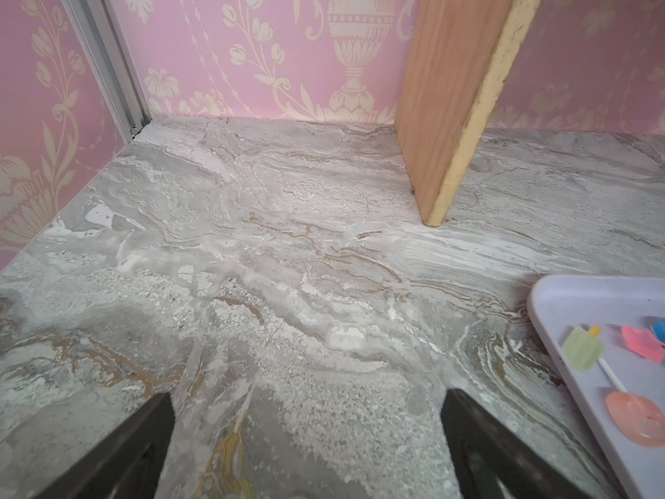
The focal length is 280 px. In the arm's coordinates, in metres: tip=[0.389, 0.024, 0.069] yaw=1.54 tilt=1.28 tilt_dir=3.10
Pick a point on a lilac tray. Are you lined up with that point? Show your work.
Lilac tray: pixel (568, 300)
Going straight down, the gripper lands at: (305, 449)
Gap right in the image ≈ 0.181 m
Gap up in the image ≈ 0.080 m
Image right, in the arm's axes = (cos(yaw), sin(yaw)) = (cos(1.54), sin(1.54)) = (0.031, 1.000)
Image up, in the arm's axes = (-sin(yaw), cos(yaw)) = (-1.000, 0.031)
Move = gap right · image right + gap up · image up = 0.181 · (0.031, 1.000) + 0.080 · (-1.000, 0.031) = (-0.074, 0.183) m
Target = tip + move = (0.389, 0.024) + (-0.074, 0.183) = (0.315, 0.207) m
Length of the move = √((-0.074)² + 0.183²) = 0.197 m
Lined up (within 0.02 m)? 0.197 ≥ 0.02, so no
